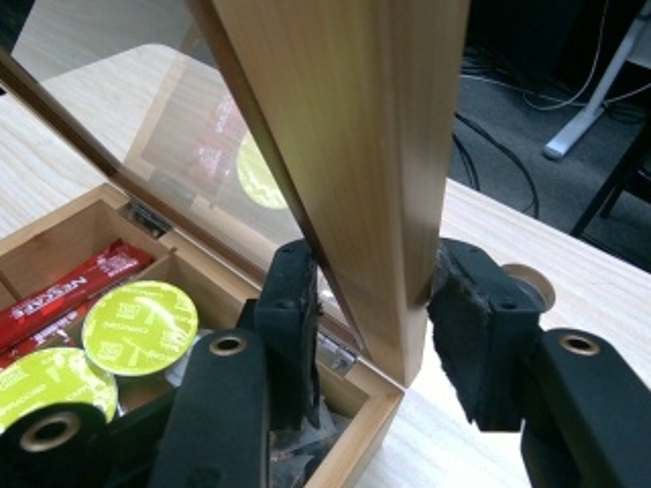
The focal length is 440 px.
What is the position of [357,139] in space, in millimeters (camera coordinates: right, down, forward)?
(4, -13, 55)

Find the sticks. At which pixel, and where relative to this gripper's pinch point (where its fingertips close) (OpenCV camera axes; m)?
(55, 297), offset (-0.161, 0.023, 0.135)

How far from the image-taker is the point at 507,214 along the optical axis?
15.94 inches

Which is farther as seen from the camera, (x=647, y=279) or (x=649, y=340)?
(x=647, y=279)

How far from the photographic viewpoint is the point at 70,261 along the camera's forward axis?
283 mm

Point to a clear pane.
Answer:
[182,131]

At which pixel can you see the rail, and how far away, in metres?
(385,204), 0.064 metres

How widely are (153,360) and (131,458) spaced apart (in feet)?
0.528

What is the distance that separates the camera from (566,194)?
1.417 meters

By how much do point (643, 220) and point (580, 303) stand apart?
129.1cm

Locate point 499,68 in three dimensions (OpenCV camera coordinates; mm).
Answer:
(787, -797, 1971)

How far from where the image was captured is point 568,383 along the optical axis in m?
0.059

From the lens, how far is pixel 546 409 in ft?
0.221

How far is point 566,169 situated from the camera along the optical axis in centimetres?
150.2

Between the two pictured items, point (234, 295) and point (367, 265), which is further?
point (234, 295)

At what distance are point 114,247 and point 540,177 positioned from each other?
146.8 cm

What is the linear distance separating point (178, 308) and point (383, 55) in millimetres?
212

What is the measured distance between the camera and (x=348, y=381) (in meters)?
0.209

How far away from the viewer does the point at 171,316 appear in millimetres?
228

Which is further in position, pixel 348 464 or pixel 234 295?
pixel 234 295
